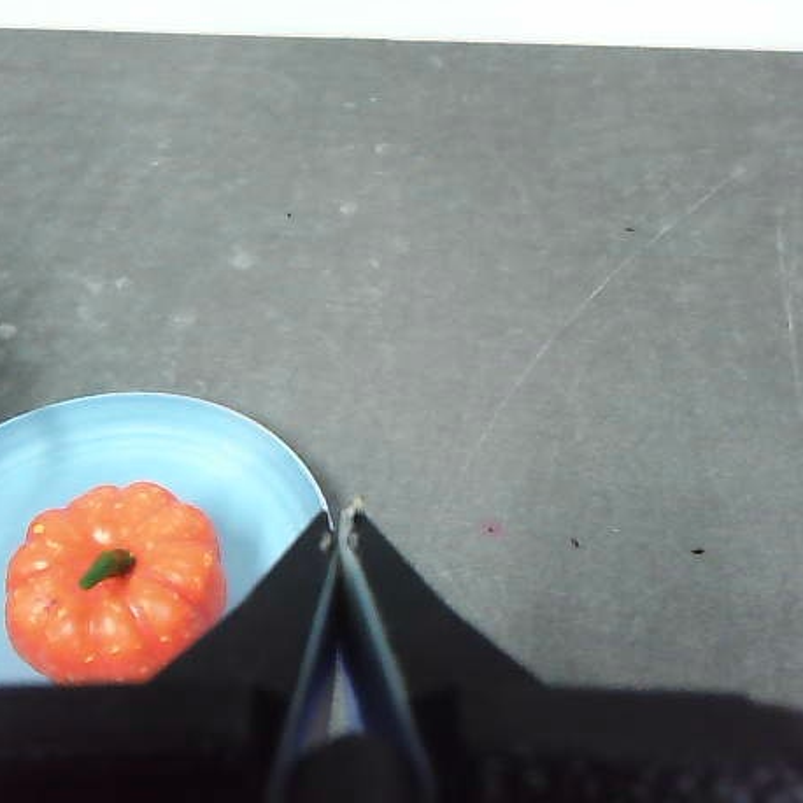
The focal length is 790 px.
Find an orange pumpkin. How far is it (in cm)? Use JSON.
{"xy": [113, 575], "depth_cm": 27.3}
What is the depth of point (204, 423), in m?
0.378
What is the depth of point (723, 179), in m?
0.550
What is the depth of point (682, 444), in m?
0.388
